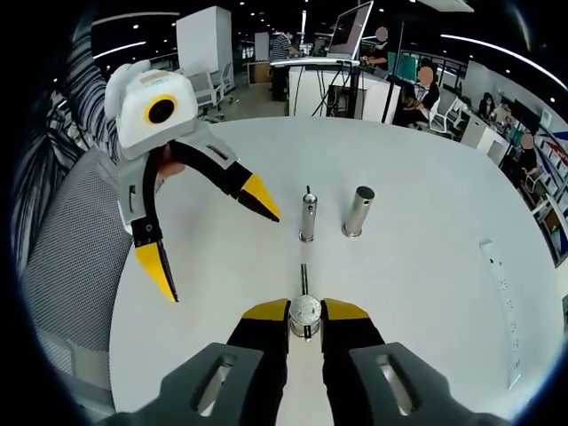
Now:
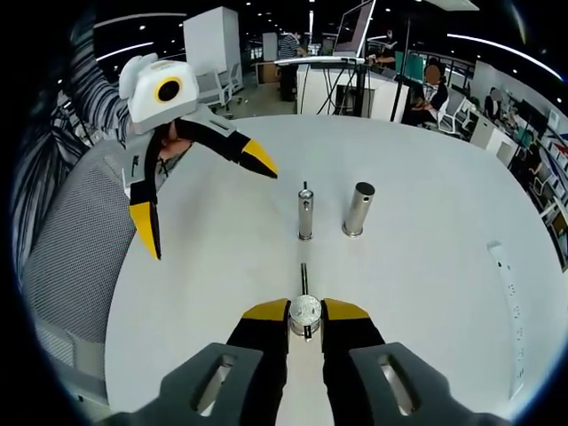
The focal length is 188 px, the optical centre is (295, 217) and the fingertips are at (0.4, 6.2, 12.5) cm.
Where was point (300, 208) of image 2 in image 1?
[304, 211]
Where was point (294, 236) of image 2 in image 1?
[296, 238]
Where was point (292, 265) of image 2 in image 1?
[293, 266]
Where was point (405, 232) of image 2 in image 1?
[401, 233]
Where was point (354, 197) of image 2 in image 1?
[355, 201]
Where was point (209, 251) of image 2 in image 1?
[213, 256]
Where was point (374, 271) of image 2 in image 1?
[373, 269]
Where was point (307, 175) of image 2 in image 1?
[306, 178]
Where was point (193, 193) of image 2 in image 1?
[193, 198]
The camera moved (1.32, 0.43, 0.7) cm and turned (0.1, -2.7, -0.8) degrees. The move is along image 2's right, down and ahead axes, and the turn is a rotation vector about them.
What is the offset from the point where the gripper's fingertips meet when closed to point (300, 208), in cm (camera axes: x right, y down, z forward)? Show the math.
Same point in image 1: (304, 211)
Lens distortion: small
Corrected for the turn = (304, 211) rotated by (-0.1, 2.7, 0.8) degrees = (313, 211)
Parallax in x = 313 − 300 = 13 px
Pixels from centre = 313 − 295 = 18 px
Depth = (focal length × move right − pixels from centre × move ahead) ÷ parallax = (188 × 1.32 − 18 × 0.7) ÷ 13 = (248.16 − 12.6) ÷ 13 = 235.56 ÷ 13 = 18.1 cm
Right of the camera = (x − centre x) × depth ÷ focal length = (300 − 295) × 18.1 ÷ 188 = 0.5 cm
Down from the camera = (y − centre y) × depth ÷ focal length = (208 − 217) × 18.1 ÷ 188 = -0.9 cm
From the fingertips = (right, down, depth) − fingertips = (0.5, -0.9, 18.1) − (0.4, 6.2, 12.5) = (0.1, -7.1, 5.6) cm
Between the fingers? no
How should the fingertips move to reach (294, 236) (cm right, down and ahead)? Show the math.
Same point in image 1: (296, 238)
Lens distortion: small
Corrected for the turn = (296, 238) rotated by (-0.1, 2.7, 0.8) degrees = (305, 238)
Parallax in x = 305 − 294 = 11 px
Pixels from centre = 305 − 295 = 10 px
Depth = (focal length × move right − pixels from centre × move ahead) ÷ parallax = (188 × 1.32 − 10 × 0.7) ÷ 11 = (248.16 − 7) ÷ 11 = 241.16 ÷ 11 = 21.9 cm
Right of the camera = (x − centre x) × depth ÷ focal length = (294 − 295) × 21.9 ÷ 188 = -0.1 cm
Down from the camera = (y − centre y) × depth ÷ focal length = (236 − 217) × 21.9 ÷ 188 = 2.2 cm
From the fingertips = (right, down, depth) − fingertips = (-0.1, 2.2, 21.9) − (0.4, 6.2, 12.5) = (-0.5, -4.0, 9.4) cm
Between the fingers? no
